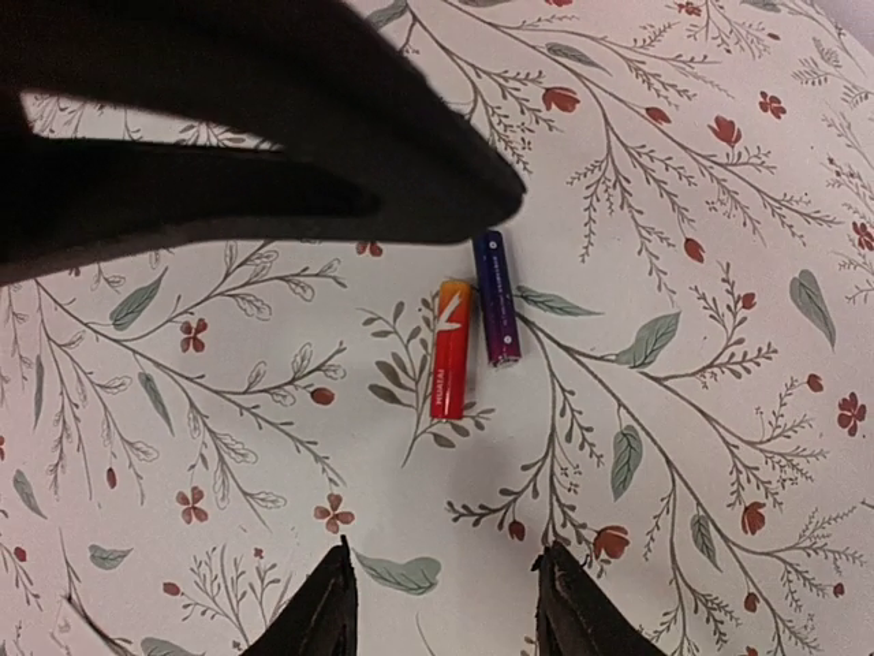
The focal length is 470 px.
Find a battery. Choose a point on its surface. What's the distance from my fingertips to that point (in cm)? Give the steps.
Where the fingertips would meet: pixel (445, 563), depth: about 9.3 cm
Battery: pixel (456, 294), depth: about 14.3 cm
Forward = object depth - fingertip depth = 14.3 - 9.3 = 5.0 cm
Right of the fingertips: about 0.4 cm
Down from the fingertips: about -6.2 cm
Straight-line distance = sqrt(forward^2 + right^2 + down^2) = sqrt(5.0^2 + 0.4^2 + (-6.2)^2) = 8.0 cm
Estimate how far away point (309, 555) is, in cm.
13.5
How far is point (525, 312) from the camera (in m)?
0.149
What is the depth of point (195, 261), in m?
0.166
